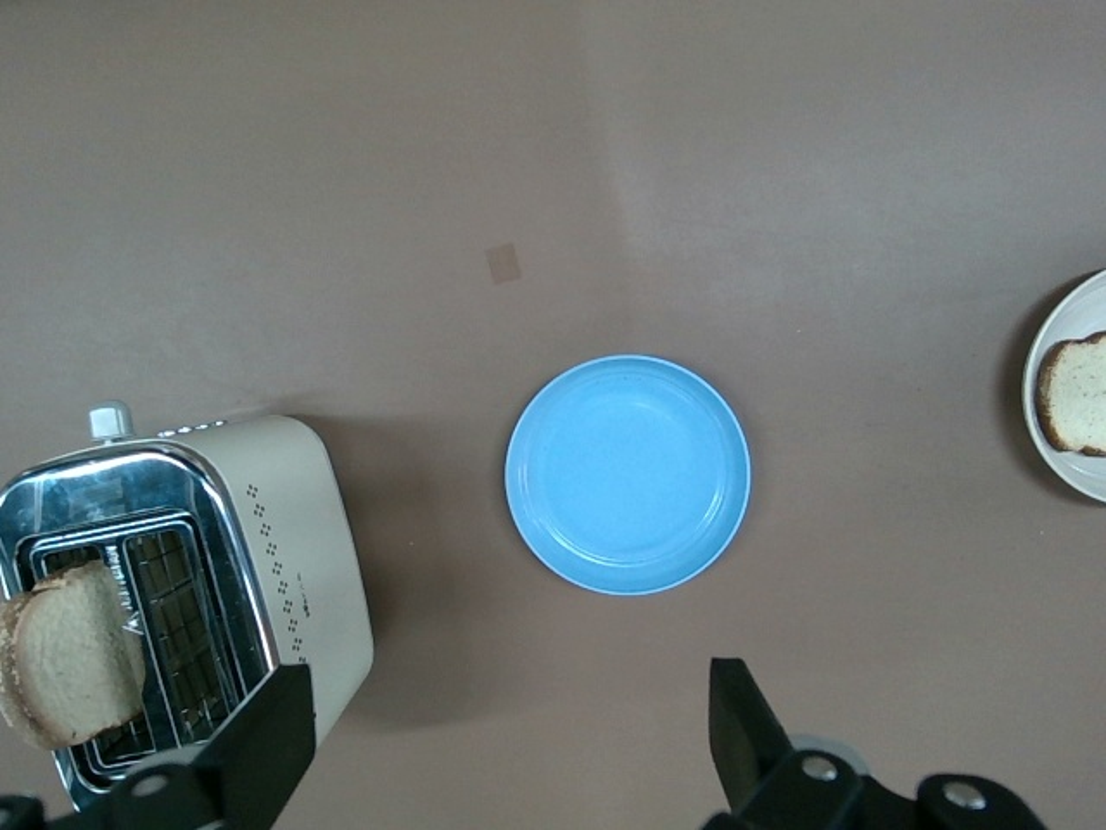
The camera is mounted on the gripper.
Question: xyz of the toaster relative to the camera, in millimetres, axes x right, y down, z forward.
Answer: (-181, 93, 473)

